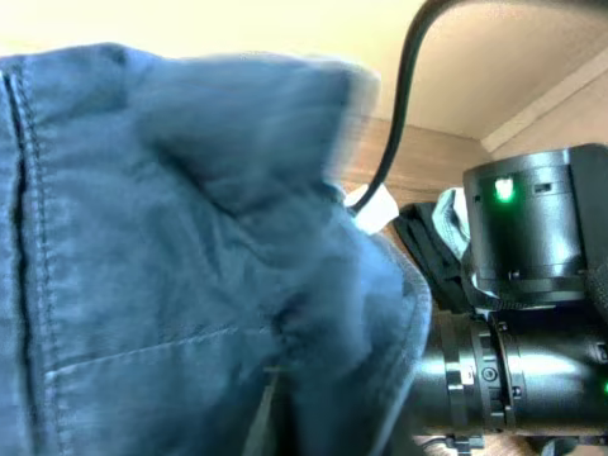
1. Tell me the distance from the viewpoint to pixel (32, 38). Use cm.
32.4 centimetres.
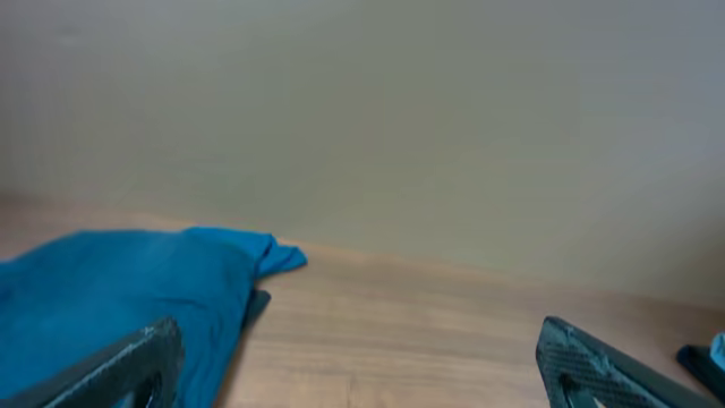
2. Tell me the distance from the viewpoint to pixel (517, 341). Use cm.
54.5 centimetres.
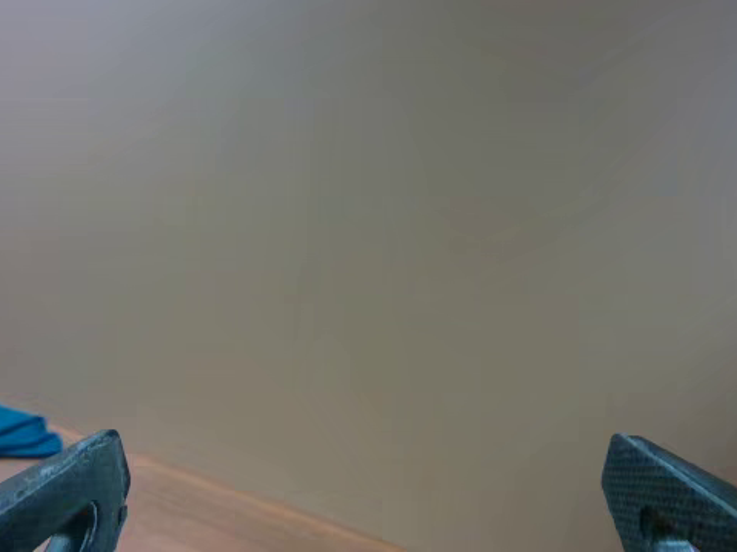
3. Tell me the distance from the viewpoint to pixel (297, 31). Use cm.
63.7 centimetres.
